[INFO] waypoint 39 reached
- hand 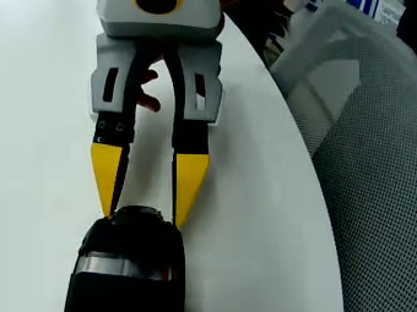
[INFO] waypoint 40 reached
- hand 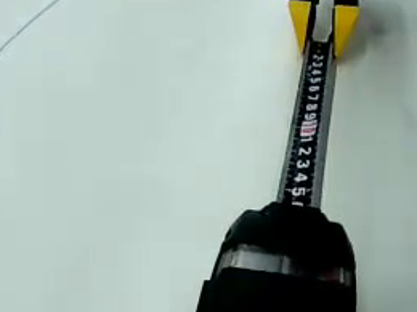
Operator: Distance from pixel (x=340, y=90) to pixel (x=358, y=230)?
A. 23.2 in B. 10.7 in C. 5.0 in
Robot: C
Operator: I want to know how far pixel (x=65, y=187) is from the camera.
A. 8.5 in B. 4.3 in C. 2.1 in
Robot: A
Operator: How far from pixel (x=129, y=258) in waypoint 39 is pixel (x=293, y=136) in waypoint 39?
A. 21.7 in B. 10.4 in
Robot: B
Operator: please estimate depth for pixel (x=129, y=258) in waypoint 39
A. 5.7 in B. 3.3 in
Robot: B
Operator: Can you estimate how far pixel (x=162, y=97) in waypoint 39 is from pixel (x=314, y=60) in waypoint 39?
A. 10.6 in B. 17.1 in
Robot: A
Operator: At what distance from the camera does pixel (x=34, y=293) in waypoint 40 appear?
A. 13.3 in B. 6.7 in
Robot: B
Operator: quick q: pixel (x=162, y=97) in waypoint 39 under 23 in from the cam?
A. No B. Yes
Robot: B
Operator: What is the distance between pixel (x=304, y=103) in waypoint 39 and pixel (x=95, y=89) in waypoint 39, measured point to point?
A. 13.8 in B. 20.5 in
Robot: A
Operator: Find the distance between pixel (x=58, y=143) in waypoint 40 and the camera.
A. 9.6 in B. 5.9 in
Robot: A
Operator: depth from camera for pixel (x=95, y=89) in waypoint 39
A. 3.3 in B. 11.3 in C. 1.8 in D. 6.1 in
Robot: D
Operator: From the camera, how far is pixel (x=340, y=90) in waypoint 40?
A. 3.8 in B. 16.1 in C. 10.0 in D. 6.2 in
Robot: C
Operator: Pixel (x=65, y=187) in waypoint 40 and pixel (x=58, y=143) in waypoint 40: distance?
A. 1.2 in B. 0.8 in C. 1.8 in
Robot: C
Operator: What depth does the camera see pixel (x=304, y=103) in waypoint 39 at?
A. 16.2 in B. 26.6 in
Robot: A
